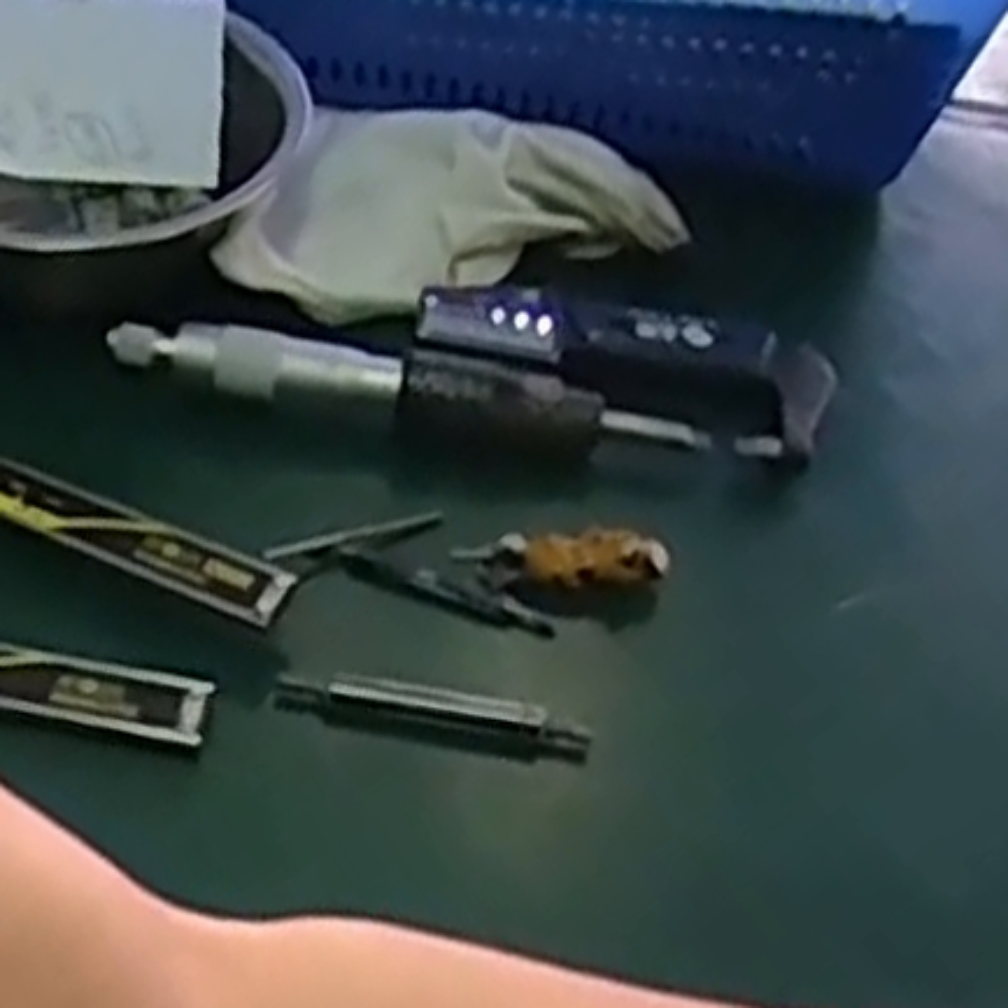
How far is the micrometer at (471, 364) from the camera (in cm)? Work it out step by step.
Edge pixels: (121, 325), (821, 425)
Actual size ~ 18.7 cm
Size in the image = sqrt((821 - 121)**2 + (425 - 325)**2) = 707 px
Focal length ~ 1810 px
Depth = focal length * actual size / size in the image = 1810 * 18.7 / 707 = 47.9 cm
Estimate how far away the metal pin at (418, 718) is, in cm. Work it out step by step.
Edge pixels: (274, 686), (590, 740)
Actual size ~ 7.1 cm
Size in the image = sqrt((590 - 274)**2 + (740 - 686)**2) = 321 px
Depth = focal length * actual size / size in the image = 1810 * 7.1 / 321 = 40.0 cm
